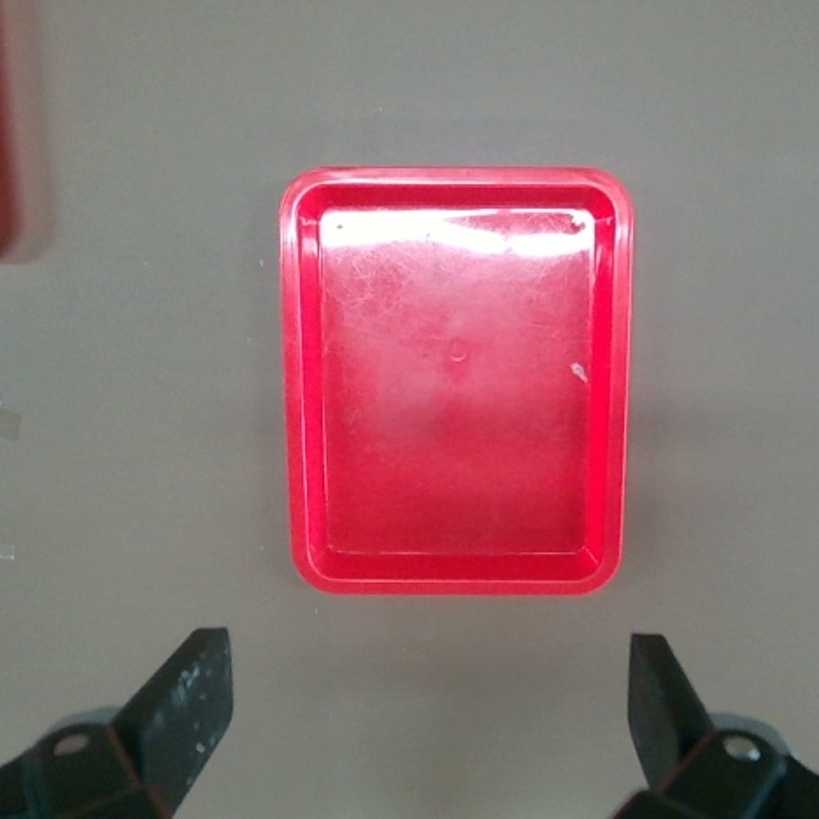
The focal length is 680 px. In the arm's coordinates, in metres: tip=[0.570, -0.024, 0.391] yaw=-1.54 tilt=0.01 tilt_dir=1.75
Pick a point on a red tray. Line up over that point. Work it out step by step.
Red tray: pixel (455, 300)
Where the gripper would land: (469, 417)
Offset right in the image ≈ -0.011 m
Offset up in the image ≈ 0.094 m
Image right, in the arm's axes = (cos(yaw), sin(yaw)) = (cos(-1.54), sin(-1.54)) = (0.031, -1.000)
Image up, in the arm's axes = (-sin(yaw), cos(yaw)) = (1.000, 0.031)
Move = offset right × image right + offset up × image up = -0.011 × (0.031, -1.000) + 0.094 × (1.000, 0.031) = (0.094, 0.014) m
New position = tip + move = (0.570, -0.024) + (0.094, 0.014) = (0.664, -0.010) m
Length of the move = √(0.094² + 0.014²) = 0.095 m
Already lined up (within 0.02 m)? 0.095 ≥ 0.02, so no
